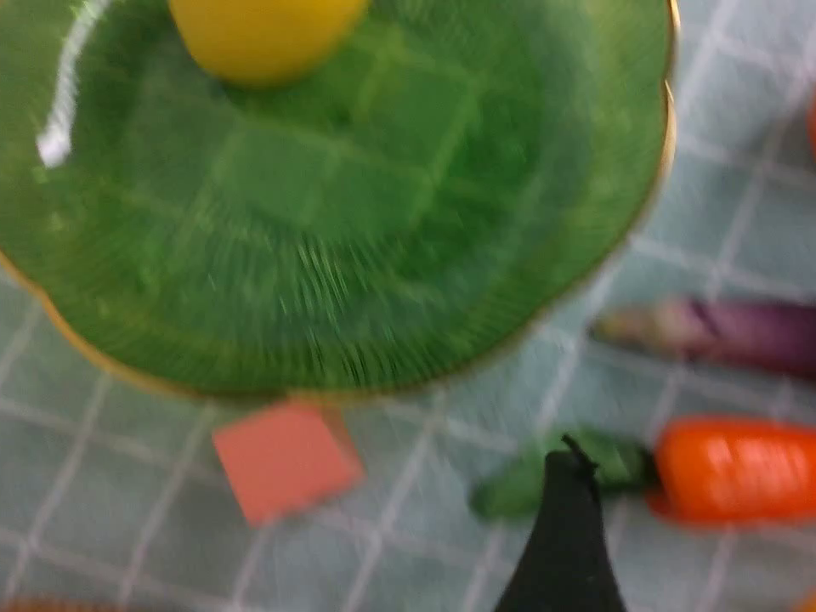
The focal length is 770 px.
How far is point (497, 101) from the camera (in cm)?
33.2
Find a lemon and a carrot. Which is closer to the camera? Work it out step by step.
Lemon: pixel (259, 41), depth ≈ 28.7 cm
Carrot: pixel (746, 470), depth ≈ 25.9 cm
Depths: 25.9 < 28.7
Closer to the camera: carrot
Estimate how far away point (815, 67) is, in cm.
32.9
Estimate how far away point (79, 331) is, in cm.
28.0
